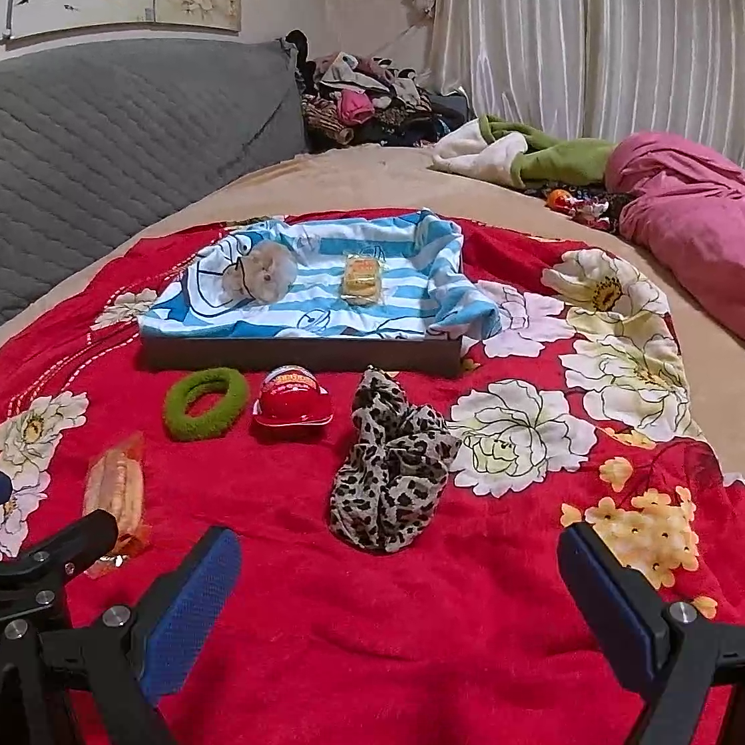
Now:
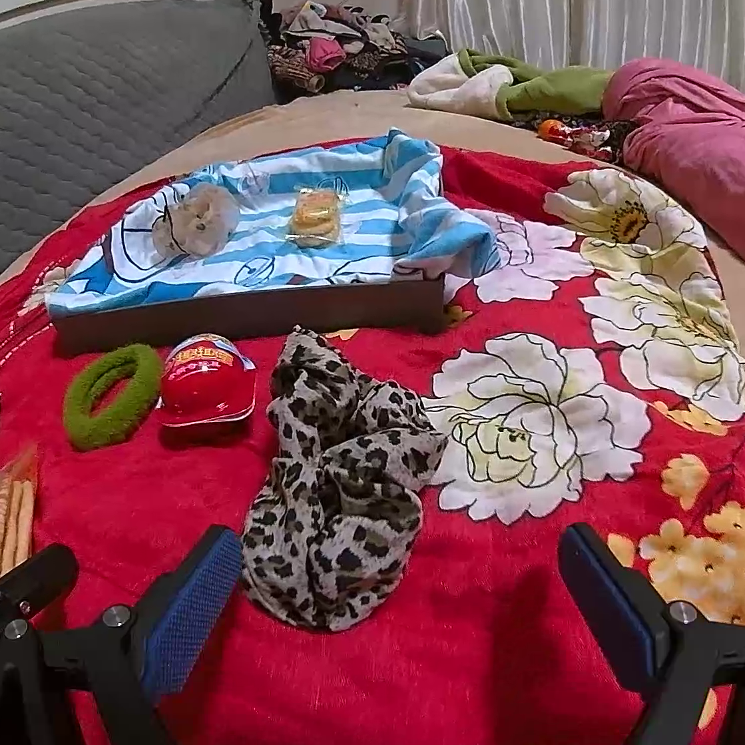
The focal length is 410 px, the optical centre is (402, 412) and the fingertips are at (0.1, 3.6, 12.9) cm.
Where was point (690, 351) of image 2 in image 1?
[639, 394]
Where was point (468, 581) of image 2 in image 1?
[472, 529]
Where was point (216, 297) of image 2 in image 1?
[293, 339]
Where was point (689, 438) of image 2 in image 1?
[625, 449]
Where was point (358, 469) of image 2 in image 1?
[410, 451]
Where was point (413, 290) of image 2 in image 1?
[440, 347]
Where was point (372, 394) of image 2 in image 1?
[415, 411]
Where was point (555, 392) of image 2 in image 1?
[533, 419]
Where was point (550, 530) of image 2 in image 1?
[524, 499]
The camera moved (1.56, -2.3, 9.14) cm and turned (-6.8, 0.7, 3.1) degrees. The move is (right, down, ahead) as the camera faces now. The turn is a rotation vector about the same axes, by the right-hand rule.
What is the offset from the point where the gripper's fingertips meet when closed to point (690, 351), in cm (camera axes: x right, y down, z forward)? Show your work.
Same point in image 1: (639, 394)
Lens distortion: too large to triangulate
Depth by eye ≈ 19.0 cm
Right of the camera ≈ 16.5 cm
Down from the camera ≈ -3.5 cm
Offset = (right, down, depth) - fingertips = (16.5, -3.5, 19.0) - (0.1, 3.6, 12.9) = (16.4, -7.1, 6.1) cm
Between the fingers? no
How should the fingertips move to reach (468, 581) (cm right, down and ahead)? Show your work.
Same point in image 1: (472, 529)
Lens distortion: small
Without the rotation = (472, 529) rotated by (6.8, -0.7, -3.1) degrees = (470, 474)
Parallax in y = 474 - 581 = -107 px
Pixels from centre = 474 - 412 = 62 px
Depth = (focal length * move down - pixels from centre * move ahead) / parallax = (410 * (-2.3) - 62 * 9.14) / (-107) = (-943 - 566.68) / (-107) = -1509.68 / (-107) = 14.1 cm
Right of the camera ≈ 2.4 cm
Down from the camera ≈ 6.2 cm
Offset = (right, down, depth) - fingertips = (2.4, 6.2, 14.1) - (0.1, 3.6, 12.9) = (2.3, 2.6, 1.2) cm
Between the fingers? no
